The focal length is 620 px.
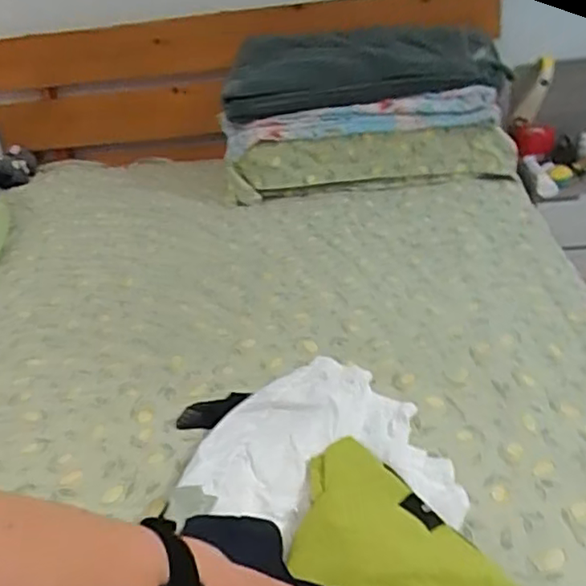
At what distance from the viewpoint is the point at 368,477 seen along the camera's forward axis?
68.0cm

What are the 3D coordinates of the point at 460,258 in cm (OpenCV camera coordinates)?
(31.2, -6.4, 115.5)

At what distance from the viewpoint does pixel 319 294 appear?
3.558 ft

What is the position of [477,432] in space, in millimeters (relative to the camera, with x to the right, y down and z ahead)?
(227, 171, 762)

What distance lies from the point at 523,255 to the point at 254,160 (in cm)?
65.0

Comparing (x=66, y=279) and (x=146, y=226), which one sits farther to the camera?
(x=146, y=226)

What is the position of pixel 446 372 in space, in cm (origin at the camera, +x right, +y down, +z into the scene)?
(21.5, 11.2, 86.6)

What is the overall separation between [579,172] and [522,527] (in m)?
1.217

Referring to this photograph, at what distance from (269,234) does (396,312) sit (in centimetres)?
41.0

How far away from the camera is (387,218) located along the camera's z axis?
135.5 cm

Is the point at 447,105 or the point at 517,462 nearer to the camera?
the point at 517,462

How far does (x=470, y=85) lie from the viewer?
53.17 inches

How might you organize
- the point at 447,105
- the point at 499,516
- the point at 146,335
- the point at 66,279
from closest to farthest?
the point at 499,516 → the point at 146,335 → the point at 66,279 → the point at 447,105

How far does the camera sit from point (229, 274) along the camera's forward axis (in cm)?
122.3

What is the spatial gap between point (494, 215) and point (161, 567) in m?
1.117

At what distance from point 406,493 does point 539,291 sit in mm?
519

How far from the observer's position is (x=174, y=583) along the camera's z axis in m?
0.355

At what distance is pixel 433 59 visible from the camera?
1.417 meters

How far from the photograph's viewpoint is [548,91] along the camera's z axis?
63.97 inches

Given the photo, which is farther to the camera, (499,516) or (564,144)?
(564,144)

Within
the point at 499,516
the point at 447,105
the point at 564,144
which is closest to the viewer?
the point at 499,516

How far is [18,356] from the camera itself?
39.49 inches

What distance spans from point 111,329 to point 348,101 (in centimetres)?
74.4
